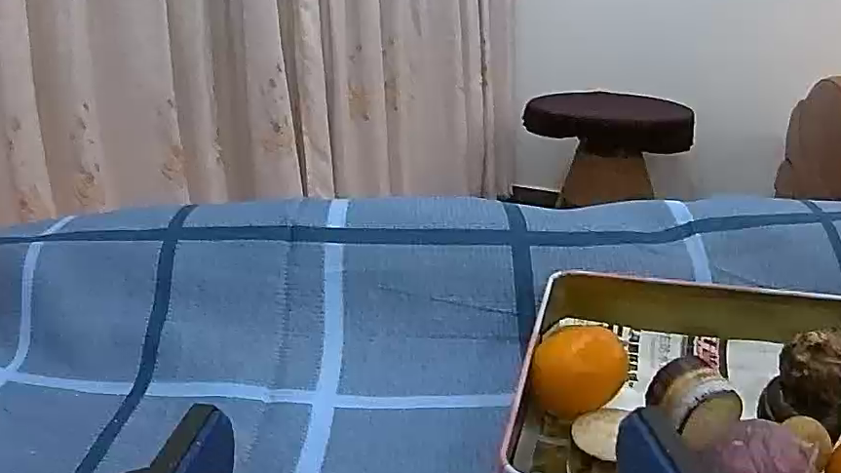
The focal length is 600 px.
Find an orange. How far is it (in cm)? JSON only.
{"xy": [580, 363], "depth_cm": 22.4}
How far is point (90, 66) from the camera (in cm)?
99.4
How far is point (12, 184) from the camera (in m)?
0.875
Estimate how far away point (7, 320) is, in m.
0.329
